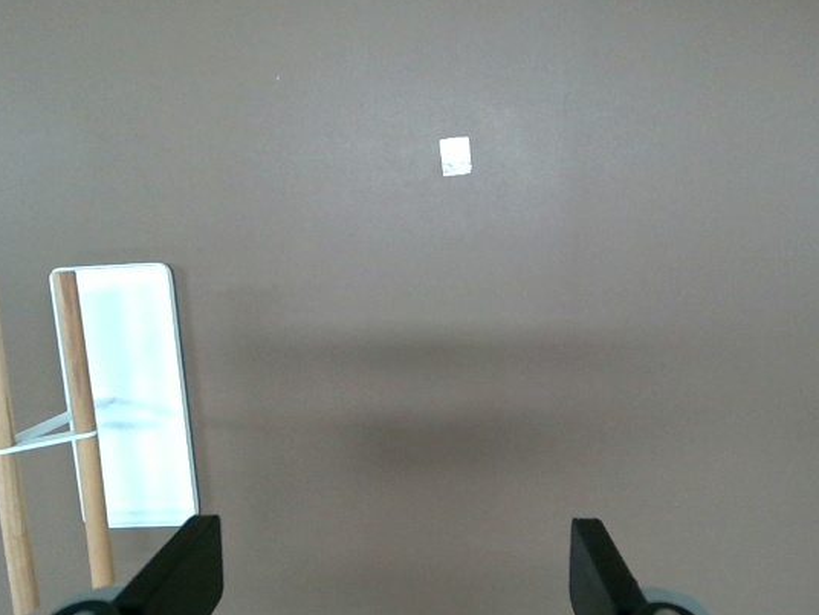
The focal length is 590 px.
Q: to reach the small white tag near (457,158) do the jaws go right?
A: Yes
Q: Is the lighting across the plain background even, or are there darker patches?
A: There are darker patches
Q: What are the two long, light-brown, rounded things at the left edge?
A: Wooden poles or legs
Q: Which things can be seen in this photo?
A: A small white square, a pale rounded rectangular panel, two wooden poles joined by white bars, and two black gripper fingers against a grey-brown surface.
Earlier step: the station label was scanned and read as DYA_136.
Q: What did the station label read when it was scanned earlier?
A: The station label read DYA_136.
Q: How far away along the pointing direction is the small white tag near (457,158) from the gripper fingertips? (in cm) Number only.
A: 35.0
